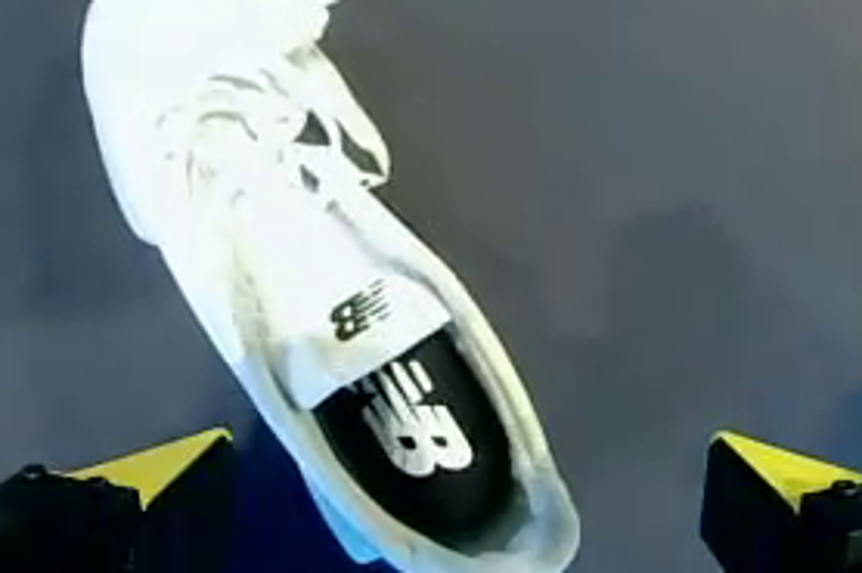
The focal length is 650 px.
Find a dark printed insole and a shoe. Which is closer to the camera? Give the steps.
Dark printed insole: pixel (404, 425), depth: about 23.6 cm
Shoe: pixel (274, 240), depth: about 19.0 cm
Comparison: 19.0 < 23.6
Answer: shoe
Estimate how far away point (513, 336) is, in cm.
29.4
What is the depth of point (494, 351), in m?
0.211
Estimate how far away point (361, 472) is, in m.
0.227
